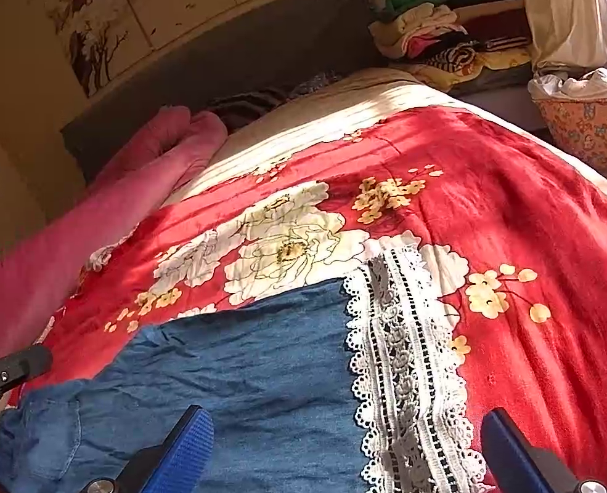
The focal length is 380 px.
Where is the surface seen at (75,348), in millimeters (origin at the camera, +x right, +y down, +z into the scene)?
(-365, 142, 504)

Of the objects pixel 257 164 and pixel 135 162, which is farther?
pixel 135 162

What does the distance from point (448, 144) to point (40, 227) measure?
3281mm

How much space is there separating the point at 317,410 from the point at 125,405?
0.205 meters

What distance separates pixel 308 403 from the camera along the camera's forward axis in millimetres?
232

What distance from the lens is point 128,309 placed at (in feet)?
1.660

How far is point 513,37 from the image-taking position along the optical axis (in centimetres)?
134.2

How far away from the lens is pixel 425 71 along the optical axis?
1.494 metres

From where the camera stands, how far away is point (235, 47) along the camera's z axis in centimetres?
198.5

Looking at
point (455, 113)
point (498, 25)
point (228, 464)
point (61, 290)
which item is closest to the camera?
point (228, 464)

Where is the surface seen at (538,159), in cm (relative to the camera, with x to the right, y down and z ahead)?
(26.3, -11.2, 36.9)

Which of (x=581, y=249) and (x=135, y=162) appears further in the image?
(x=135, y=162)

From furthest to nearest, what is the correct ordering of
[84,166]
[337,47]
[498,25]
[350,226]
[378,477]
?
[84,166] > [337,47] > [498,25] > [350,226] > [378,477]

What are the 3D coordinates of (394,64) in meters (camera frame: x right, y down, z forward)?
(0.430, -0.946, 1.740)

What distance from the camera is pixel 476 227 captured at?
12.43 inches

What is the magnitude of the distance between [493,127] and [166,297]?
0.532 m

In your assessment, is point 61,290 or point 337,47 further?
point 337,47

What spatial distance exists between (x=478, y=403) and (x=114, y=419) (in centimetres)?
31.6

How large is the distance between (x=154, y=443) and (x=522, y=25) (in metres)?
1.930

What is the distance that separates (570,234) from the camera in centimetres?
25.5

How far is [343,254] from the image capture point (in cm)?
37.3

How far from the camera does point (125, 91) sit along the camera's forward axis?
213.1 cm

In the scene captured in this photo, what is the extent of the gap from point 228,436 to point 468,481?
164 millimetres
